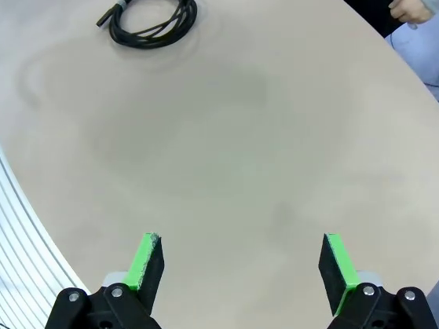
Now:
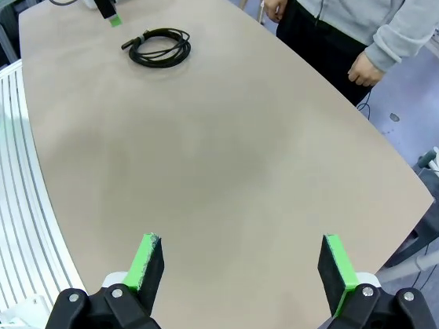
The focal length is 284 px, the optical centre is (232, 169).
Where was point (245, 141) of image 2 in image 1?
[299, 156]
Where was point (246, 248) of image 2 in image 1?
[312, 294]
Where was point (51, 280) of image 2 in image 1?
hidden
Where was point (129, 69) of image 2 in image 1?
[115, 57]
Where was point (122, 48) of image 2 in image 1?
[99, 25]
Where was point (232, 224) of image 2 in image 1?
[296, 270]
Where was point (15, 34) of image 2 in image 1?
out of view
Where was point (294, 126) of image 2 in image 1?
[356, 121]
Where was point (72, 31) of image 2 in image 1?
[27, 9]
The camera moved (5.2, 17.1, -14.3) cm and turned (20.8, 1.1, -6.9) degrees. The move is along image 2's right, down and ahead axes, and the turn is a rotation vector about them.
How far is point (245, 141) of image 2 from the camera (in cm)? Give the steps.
Same point in image 1: (299, 156)
Lens distortion: small
Corrected for the turn = (299, 156) rotated by (-20.8, -1.1, 6.9) degrees = (291, 270)
Shift in y = 270 - 141 = 129 px
Pixels from centre = 270 - 169 = 101 px
Depth = (focal length · move down - pixels from centre · move ahead) / shift = (284 · 17.1 - 101 · (-14.3)) / 129 = (4856.4 - (-1444.3)) / 129 = 6300.7 / 129 = 48.8 cm
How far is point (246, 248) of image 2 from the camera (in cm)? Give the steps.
Same point in image 1: (312, 294)
Lens distortion: too large to triangulate
Depth by eye ≈ 40.1 cm
